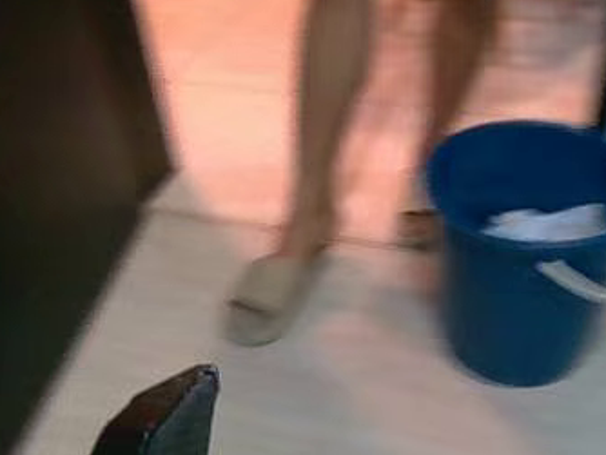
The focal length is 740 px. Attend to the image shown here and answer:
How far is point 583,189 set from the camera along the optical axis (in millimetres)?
958

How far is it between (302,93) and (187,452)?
0.98 metres

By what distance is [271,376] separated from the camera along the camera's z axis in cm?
99.9

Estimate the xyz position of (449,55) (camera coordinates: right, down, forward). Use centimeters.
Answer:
(22.5, -26.1, 113.9)

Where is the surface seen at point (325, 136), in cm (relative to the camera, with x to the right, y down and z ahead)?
(3.5, -12.7, 106.5)

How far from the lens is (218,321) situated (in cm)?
109.1

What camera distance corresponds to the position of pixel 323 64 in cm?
101.3

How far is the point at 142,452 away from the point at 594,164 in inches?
37.23

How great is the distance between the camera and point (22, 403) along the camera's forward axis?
943 mm

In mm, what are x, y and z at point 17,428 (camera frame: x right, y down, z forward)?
(-354, 252, 932)

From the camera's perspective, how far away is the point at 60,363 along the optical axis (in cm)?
102.6

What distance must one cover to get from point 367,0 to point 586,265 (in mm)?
450

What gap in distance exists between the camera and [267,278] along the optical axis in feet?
3.52

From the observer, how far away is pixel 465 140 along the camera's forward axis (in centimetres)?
96.0

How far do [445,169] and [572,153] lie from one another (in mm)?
169

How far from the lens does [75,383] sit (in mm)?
1019
